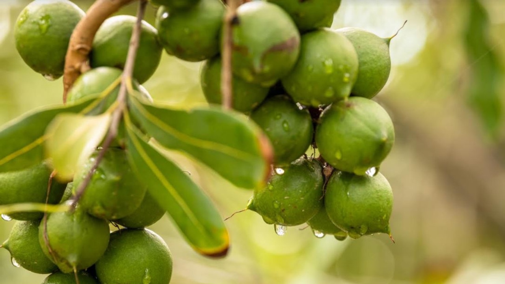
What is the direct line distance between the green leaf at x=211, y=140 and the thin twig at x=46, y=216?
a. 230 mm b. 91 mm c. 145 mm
b
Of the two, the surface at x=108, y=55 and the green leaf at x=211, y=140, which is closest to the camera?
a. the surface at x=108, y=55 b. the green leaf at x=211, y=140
b
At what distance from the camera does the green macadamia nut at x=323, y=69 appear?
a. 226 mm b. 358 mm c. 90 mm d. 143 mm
b
